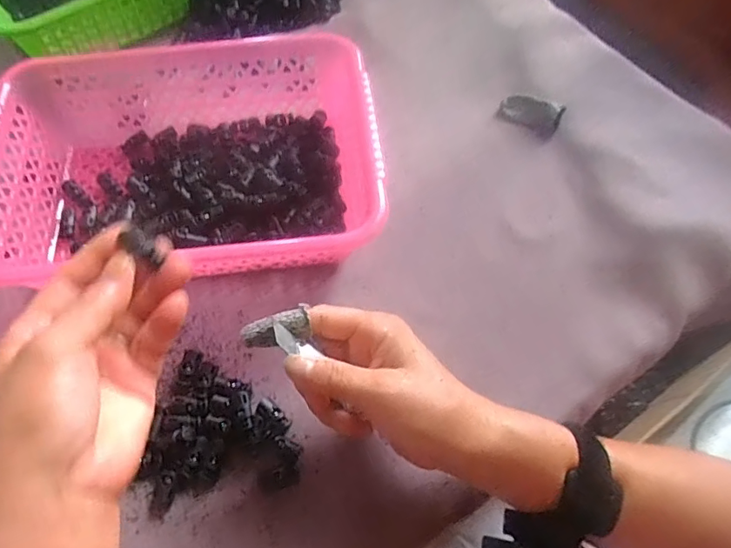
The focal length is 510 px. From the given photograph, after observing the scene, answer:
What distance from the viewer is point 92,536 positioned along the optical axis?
204mm

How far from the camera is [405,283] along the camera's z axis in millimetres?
425

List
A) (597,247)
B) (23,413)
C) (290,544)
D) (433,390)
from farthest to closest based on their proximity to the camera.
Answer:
1. (597,247)
2. (290,544)
3. (433,390)
4. (23,413)

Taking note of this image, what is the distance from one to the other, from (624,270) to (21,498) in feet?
1.374

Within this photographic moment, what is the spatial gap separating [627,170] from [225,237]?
0.355 m

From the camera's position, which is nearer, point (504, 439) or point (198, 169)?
point (504, 439)

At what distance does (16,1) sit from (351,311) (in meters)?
0.582

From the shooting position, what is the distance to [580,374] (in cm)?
39.5

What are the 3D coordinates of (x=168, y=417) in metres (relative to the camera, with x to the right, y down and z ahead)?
(-0.140, 0.102, 0.357)

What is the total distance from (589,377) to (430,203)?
0.192 meters

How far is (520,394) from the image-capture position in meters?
0.392

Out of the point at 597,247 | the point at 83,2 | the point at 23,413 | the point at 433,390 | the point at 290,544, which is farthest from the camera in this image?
the point at 83,2

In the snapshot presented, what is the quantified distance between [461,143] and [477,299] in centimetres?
16.2

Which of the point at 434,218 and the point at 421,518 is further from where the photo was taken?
the point at 434,218

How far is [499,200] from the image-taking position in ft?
1.512

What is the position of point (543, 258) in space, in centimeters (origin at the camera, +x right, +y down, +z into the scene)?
(14.9, -1.3, 43.5)

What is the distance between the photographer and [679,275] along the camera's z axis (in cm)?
41.0

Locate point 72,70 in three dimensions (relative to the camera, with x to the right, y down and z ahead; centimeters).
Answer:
(-25.8, -18.0, 43.8)

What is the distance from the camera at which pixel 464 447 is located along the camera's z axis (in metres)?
0.283

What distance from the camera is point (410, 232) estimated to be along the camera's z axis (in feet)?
1.465

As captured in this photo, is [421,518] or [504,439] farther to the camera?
[421,518]

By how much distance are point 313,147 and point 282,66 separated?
7.9 centimetres

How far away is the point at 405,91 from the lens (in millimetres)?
508
